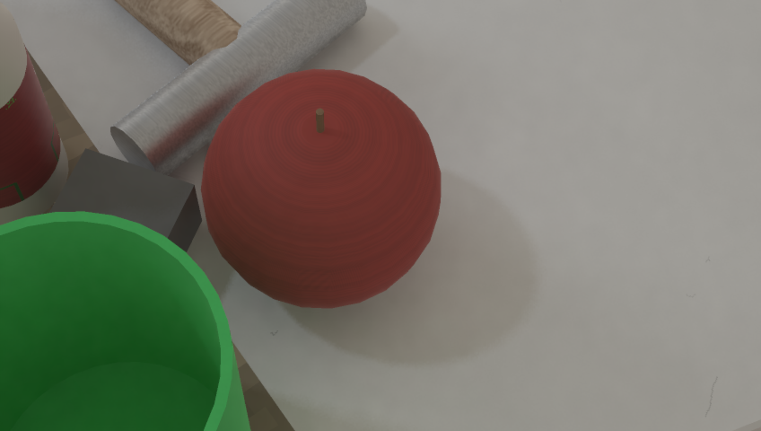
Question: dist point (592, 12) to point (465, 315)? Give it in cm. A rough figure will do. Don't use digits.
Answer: Fifteen centimetres.

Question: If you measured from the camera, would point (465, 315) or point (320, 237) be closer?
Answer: Point (320, 237).

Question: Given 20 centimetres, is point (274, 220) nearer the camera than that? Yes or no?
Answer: No.

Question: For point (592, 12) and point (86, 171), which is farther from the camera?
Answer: Point (592, 12).

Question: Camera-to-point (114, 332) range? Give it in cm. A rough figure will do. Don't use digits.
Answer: Thirty-nine centimetres.

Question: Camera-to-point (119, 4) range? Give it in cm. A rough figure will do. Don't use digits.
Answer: Forty-eight centimetres.

